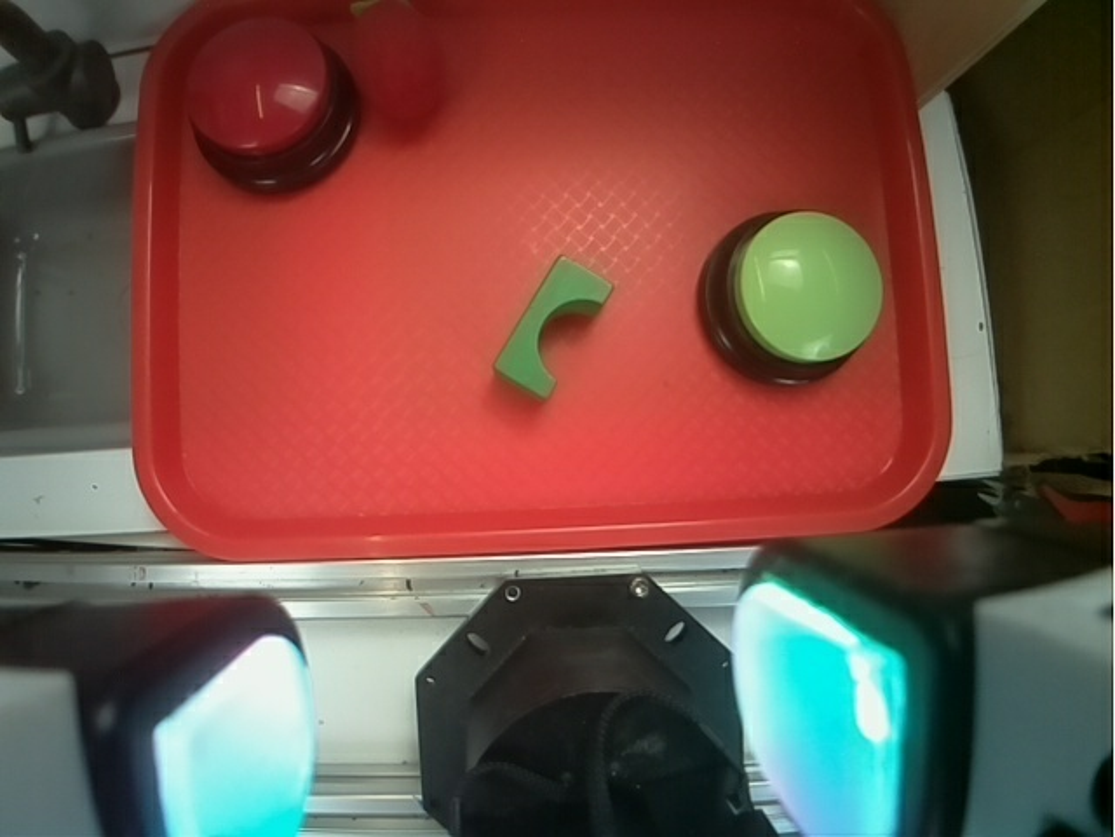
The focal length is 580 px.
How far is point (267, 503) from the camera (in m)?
0.272
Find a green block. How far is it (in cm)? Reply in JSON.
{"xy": [570, 288], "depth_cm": 25.7}
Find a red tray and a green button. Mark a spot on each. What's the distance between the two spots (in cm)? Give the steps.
Red tray: at (326, 414), depth: about 27.5 cm
Green button: at (807, 271), depth: about 25.6 cm
Offset across the image: about 23.2 cm
Depth offset = 27.5 - 25.6 = 1.9 cm
Straight-line distance = sqrt(offset across the image^2 + depth offset^2) = sqrt(23.2^2 + 1.9^2) = 23.3 cm
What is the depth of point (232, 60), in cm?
24.4
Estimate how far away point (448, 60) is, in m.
0.284
